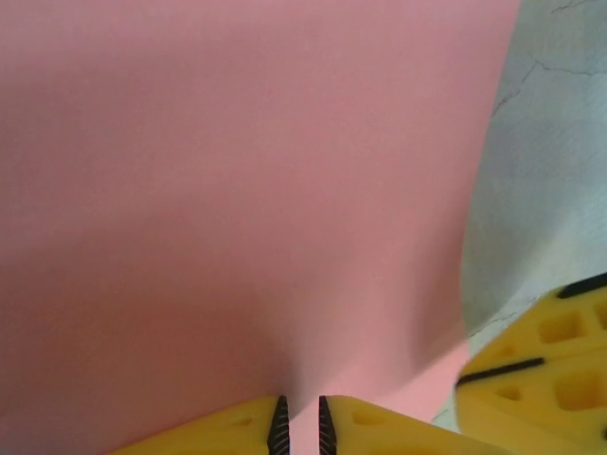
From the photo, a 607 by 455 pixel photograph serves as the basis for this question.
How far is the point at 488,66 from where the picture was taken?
12.2 centimetres

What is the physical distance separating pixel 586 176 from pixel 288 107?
0.155 metres

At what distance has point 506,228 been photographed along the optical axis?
0.145 metres

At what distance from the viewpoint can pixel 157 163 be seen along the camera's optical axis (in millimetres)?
67

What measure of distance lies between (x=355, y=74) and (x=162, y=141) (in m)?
0.043

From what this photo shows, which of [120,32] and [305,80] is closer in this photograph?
[120,32]

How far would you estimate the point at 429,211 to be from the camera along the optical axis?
11.6cm

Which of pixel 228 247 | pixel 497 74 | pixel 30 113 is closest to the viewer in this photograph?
pixel 30 113

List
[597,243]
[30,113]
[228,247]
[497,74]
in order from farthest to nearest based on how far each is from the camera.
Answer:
[597,243] → [497,74] → [228,247] → [30,113]

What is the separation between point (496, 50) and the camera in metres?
0.123

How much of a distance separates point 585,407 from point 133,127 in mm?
106

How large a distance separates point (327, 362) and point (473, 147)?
2.75 inches

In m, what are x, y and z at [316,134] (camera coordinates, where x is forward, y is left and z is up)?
(0.087, -0.002, 0.017)

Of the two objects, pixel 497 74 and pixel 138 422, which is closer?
pixel 138 422

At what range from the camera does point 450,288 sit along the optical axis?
129 millimetres

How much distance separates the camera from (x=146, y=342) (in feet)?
0.232

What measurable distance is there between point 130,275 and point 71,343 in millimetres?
12

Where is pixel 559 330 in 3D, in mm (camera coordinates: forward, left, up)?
(114, -65, -26)

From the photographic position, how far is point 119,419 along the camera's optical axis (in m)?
0.070

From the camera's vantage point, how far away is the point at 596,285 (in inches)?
4.48

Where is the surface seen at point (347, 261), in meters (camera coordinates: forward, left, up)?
(0.098, -0.009, -0.007)

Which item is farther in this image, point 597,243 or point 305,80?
point 597,243

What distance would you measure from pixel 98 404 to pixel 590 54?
0.187 m
